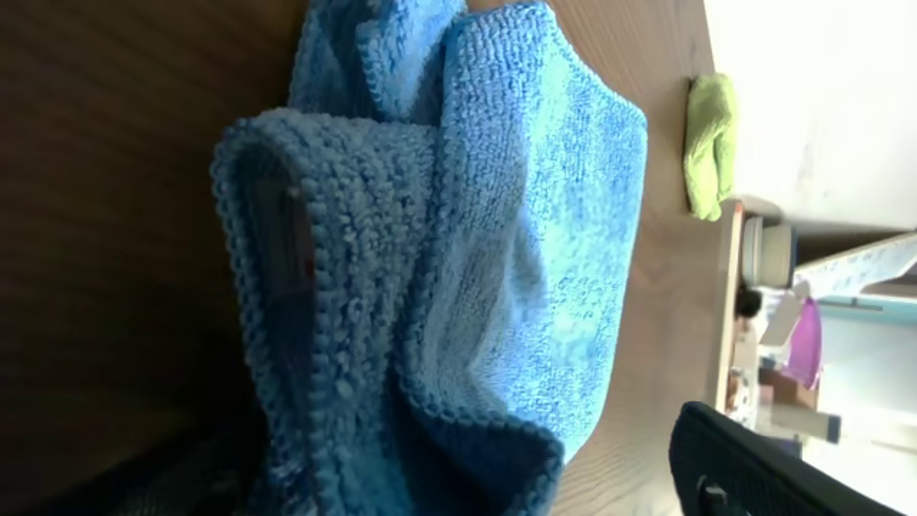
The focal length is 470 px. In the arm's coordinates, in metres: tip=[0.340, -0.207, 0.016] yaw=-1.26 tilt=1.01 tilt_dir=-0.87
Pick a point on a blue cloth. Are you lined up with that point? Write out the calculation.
Blue cloth: at (453, 145)
Spot straight below the gripper: (330, 380)
Gap right in the image ≈ 0.000 m
Gap up in the image ≈ 0.056 m
Image right, in the arm's axes = (cos(yaw), sin(yaw)) = (cos(-1.26), sin(-1.26)) = (0.306, -0.952)
Image up, in the arm's axes = (-sin(yaw), cos(yaw)) = (0.952, 0.306)
Move = gap right × image right + gap up × image up = 0.000 × (0.306, -0.952) + 0.056 × (0.952, 0.306) = (0.053, 0.017) m
Target = tip + move = (0.340, -0.207) + (0.053, 0.017) = (0.393, -0.190) m
Distance to move = √(0.053² + 0.017²) = 0.056 m
Lined up (within 0.02 m)? 0.056 ≥ 0.02, so no
